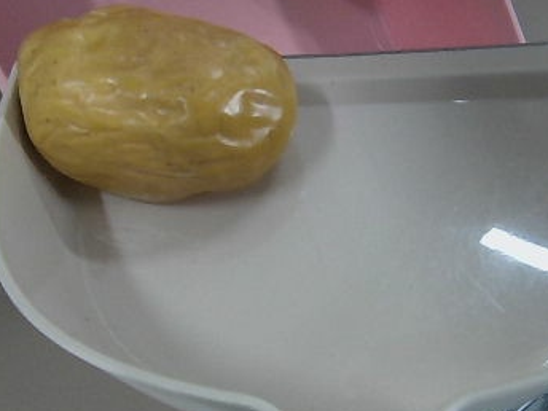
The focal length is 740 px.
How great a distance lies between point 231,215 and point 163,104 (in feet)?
0.15

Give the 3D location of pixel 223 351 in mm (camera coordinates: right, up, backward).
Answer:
(-15, -44, -223)

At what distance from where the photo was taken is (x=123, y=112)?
0.23 m

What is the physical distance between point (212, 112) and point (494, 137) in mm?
100

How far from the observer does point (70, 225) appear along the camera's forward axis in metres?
0.24

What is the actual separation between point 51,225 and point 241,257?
6.0 cm

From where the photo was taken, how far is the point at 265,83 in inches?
9.52

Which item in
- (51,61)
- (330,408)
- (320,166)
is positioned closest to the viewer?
(330,408)

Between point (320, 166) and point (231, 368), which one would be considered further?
point (320, 166)

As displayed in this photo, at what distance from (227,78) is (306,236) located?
0.06 metres

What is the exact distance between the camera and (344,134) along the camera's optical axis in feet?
0.87

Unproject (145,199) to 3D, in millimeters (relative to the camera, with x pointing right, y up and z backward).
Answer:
(-42, 2, -249)

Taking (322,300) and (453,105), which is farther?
(453,105)

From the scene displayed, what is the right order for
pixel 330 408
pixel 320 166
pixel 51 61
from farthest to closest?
pixel 320 166, pixel 51 61, pixel 330 408

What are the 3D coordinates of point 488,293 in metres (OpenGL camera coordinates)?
(0.068, -0.028, -0.232)

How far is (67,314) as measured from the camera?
0.695ft

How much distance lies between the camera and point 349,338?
0.745 feet

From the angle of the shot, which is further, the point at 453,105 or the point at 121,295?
the point at 453,105

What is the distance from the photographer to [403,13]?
453mm

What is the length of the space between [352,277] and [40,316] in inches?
3.82

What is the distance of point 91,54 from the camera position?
22.1 cm

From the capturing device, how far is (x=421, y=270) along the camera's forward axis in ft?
0.78

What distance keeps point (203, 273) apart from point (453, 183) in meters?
0.09
